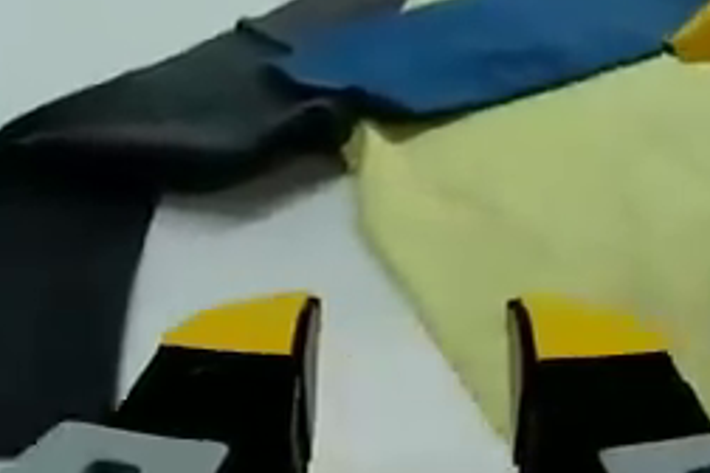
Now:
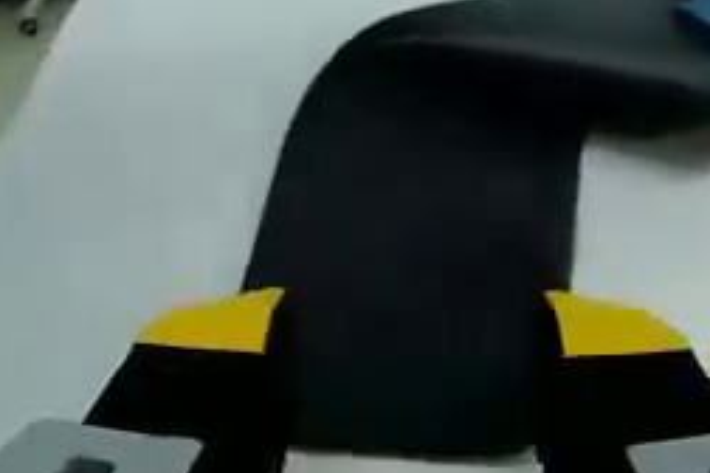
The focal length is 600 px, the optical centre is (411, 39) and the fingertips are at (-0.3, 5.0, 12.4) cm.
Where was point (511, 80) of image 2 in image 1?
[95, 162]
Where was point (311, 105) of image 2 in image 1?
out of view
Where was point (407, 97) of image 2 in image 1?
[23, 192]
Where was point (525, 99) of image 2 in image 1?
[108, 177]
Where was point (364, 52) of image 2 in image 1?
out of view
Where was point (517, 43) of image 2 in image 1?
[105, 128]
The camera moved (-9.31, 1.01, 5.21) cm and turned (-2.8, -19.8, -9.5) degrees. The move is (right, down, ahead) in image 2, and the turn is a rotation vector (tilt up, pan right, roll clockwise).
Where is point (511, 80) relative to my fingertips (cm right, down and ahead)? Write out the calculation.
Same point in image 1: (95, 162)
Lens distortion: too large to triangulate
Estimated depth ≈ 21.3 cm
Right of the camera = (x - centre x) * depth / focal length = (511 - 411) * 21.3 / 600 = 3.5 cm
Down from the camera = (y - centre y) * depth / focal length = (80 - 39) * 21.3 / 600 = 1.5 cm
Offset = (right, down, depth) - fingertips = (3.5, 1.5, 21.3) - (-0.3, 5.0, 12.4) = (3.8, -3.5, 8.9) cm
Would closing now pinch that exact spot? no
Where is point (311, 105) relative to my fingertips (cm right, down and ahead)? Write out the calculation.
Same point in image 1: out of view, so can't triangulate
Estimated depth ≈ 21.3 cm
Right of the camera = (x - centre x) * depth / focal length = (311 - 411) * 21.3 / 600 = -3.5 cm
Down from the camera = (y - centre y) * depth / focal length = (105 - 39) * 21.3 / 600 = 2.3 cm
Offset = (right, down, depth) - fingertips = (-3.5, 2.3, 21.3) - (-0.3, 5.0, 12.4) = (-3.2, -2.7, 8.9) cm
Would closing now pinch that exact spot? no
